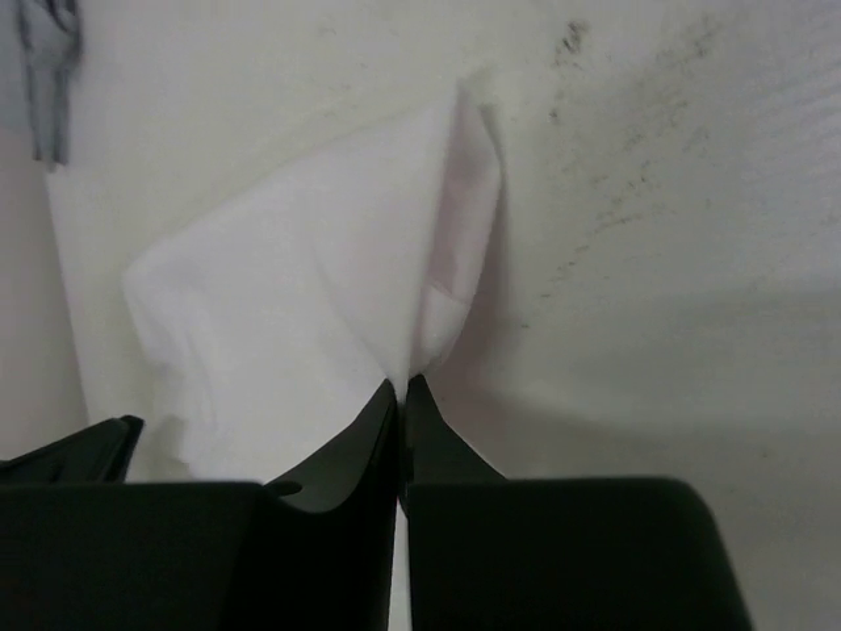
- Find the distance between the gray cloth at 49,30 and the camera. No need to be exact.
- Looking through the camera, the gray cloth at 49,30 is about 440 mm away.
